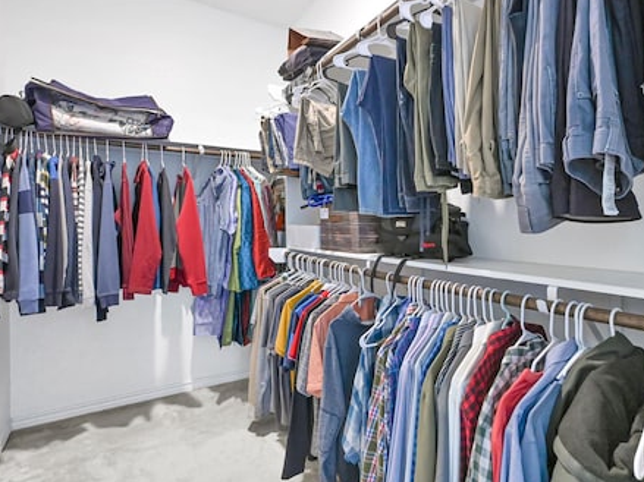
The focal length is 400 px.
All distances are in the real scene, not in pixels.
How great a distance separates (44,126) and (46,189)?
0.36m

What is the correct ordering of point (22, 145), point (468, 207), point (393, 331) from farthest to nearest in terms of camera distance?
1. point (22, 145)
2. point (468, 207)
3. point (393, 331)

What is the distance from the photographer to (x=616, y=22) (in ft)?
2.30

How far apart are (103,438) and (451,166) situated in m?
2.57

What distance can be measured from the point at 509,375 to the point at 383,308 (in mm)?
559

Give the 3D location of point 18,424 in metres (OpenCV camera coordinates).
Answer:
(-1.84, 1.12, 2.68)

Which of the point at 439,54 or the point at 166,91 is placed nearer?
the point at 439,54

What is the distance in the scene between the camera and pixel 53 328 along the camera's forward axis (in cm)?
277

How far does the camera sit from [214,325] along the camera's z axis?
2.86 m

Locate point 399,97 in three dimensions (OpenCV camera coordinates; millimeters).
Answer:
(249, -453, 1209)

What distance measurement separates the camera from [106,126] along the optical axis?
2.51 m

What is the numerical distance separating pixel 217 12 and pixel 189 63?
1.61 ft

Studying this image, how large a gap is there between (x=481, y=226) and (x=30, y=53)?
2.92 m

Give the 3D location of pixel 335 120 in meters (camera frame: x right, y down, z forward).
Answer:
(0.07, -0.53, 1.73)

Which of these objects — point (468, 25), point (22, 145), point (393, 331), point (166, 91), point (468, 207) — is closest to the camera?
point (468, 25)

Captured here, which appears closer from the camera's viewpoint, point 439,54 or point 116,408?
point 439,54

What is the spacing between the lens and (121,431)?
102 inches

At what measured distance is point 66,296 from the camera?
2.31 meters

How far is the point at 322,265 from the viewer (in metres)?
1.98

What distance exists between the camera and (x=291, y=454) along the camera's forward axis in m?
1.76

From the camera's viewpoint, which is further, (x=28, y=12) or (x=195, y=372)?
(x=195, y=372)

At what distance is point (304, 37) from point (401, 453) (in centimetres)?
197

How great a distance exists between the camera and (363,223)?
5.92 ft
